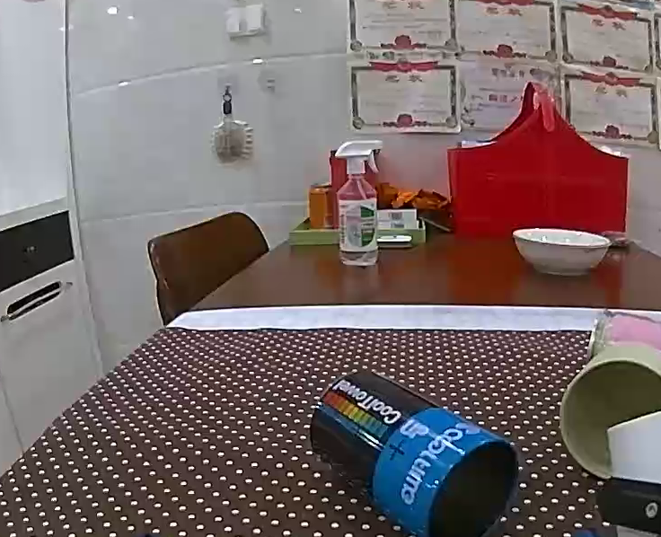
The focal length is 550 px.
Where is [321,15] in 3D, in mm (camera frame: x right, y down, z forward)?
(-33, -677, 1362)

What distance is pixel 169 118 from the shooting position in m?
1.476

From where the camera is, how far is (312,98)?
1410 millimetres

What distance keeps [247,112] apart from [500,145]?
663 mm

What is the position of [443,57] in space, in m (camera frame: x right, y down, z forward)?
(0.276, -0.554, 1.340)

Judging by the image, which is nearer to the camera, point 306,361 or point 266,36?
point 306,361

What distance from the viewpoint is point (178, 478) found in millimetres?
334

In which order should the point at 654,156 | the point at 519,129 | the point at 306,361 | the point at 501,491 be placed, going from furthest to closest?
the point at 654,156 → the point at 519,129 → the point at 306,361 → the point at 501,491

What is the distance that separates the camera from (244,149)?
1.465 m

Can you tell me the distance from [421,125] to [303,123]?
0.304 metres

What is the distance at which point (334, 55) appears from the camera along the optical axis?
1380 mm

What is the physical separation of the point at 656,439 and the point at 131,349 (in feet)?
5.400

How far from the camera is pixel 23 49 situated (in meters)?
1.458

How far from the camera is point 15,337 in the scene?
1.267m

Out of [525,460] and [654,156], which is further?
[654,156]

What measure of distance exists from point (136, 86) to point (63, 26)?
1.136ft

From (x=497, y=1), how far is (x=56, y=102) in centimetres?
126.2

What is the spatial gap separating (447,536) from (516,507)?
0.058m

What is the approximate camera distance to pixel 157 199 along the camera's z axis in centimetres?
152.9

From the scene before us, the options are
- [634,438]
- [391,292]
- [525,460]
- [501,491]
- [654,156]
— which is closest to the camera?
[634,438]

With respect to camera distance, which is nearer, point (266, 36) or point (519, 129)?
point (519, 129)

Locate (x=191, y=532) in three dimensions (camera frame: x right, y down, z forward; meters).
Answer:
(-0.081, 0.144, 0.279)

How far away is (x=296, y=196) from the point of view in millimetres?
1468
